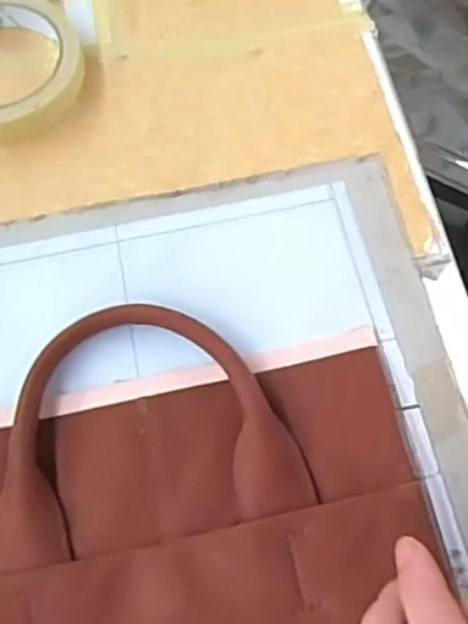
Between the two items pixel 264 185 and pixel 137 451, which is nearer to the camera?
pixel 137 451

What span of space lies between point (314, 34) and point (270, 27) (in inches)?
1.11

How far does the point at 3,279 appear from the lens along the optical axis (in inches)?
14.40

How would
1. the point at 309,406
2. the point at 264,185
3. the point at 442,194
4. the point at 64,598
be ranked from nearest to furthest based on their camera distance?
the point at 64,598 → the point at 309,406 → the point at 264,185 → the point at 442,194

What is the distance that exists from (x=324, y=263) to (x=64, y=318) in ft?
0.45

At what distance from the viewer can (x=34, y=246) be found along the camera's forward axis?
0.37 metres

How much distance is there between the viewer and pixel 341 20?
1.398ft

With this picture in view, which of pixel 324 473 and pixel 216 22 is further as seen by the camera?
pixel 216 22

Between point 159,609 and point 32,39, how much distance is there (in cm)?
33.2

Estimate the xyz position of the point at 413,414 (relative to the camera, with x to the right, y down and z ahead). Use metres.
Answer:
(0.085, 0.048, 0.335)

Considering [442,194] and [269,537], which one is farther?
[442,194]

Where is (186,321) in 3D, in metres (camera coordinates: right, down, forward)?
(-0.023, 0.004, 0.343)

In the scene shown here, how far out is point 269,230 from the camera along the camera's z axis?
0.37 m

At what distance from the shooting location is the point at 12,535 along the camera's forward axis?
1.024 ft

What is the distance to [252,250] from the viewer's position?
1.210ft

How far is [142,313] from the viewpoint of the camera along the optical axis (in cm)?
34.7

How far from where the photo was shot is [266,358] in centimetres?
34.7

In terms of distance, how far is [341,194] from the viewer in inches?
14.82

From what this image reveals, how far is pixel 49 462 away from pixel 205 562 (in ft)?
0.28

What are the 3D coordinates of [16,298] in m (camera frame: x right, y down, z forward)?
(-0.111, -0.007, 0.362)

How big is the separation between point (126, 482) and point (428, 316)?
0.545 ft

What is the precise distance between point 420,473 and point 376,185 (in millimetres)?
156

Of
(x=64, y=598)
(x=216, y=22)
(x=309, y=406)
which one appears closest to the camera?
(x=64, y=598)
